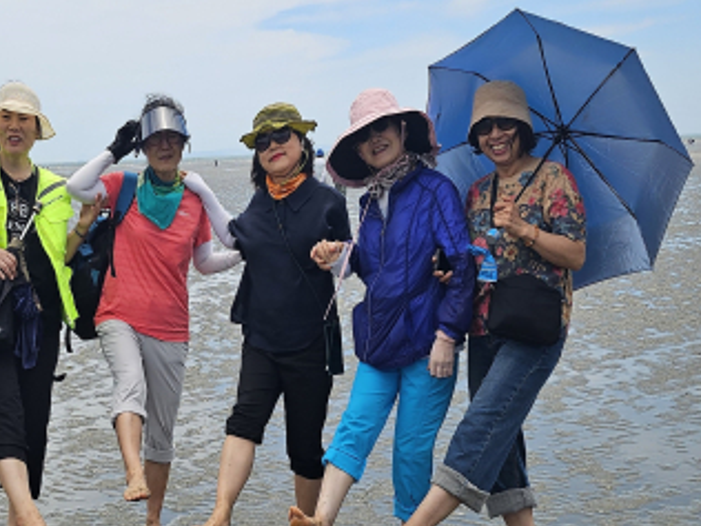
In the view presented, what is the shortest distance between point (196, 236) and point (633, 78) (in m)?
2.21

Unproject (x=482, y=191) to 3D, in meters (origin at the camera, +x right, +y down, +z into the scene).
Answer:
(0.57, -0.30, 4.71)

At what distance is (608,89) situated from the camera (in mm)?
4811

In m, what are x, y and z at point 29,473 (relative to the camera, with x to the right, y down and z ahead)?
(-1.59, 1.05, 5.18)

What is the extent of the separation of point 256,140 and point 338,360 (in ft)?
3.50

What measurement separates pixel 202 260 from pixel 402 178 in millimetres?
1279

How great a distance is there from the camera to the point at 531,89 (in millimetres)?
4899

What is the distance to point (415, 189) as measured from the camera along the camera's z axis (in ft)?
15.4

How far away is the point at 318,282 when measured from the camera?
4.88m

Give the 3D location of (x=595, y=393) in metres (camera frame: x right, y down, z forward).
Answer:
(1.99, 1.07, 8.91)

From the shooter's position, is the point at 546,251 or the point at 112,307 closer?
the point at 546,251

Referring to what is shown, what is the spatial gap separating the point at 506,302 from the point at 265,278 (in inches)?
44.6

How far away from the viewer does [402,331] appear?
4.64 m

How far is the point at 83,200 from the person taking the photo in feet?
17.1

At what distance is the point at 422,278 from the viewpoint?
183 inches

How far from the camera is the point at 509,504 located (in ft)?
15.3

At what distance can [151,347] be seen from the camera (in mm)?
5259

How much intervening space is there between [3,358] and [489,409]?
7.26 feet

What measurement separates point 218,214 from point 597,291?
10245 millimetres
